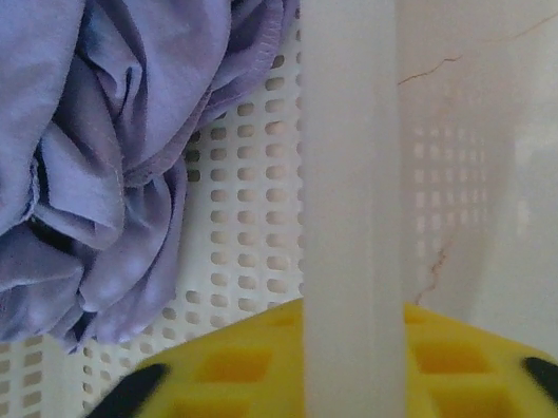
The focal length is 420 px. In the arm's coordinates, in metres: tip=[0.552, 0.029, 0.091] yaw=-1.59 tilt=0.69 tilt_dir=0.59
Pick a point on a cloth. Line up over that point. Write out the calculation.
Cloth: pixel (143, 19)
Spot straight below the gripper: (420, 275)
Offset right in the image ≈ -0.068 m
Offset up in the image ≈ 0.085 m
Image right, in the arm's axes = (cos(yaw), sin(yaw)) = (cos(-1.59), sin(-1.59)) = (-0.019, -1.000)
Image up, in the arm's axes = (-sin(yaw), cos(yaw)) = (1.000, -0.019)
Move = offset right × image right + offset up × image up = -0.068 × (-0.019, -1.000) + 0.085 × (1.000, -0.019) = (0.086, 0.066) m
Goal = tip + move = (0.552, 0.029) + (0.086, 0.066) = (0.638, 0.095) m
Length of the move = √(0.086² + 0.066²) = 0.108 m
Lined up to begin with (within 0.02 m)? 0.108 ≥ 0.02, so no
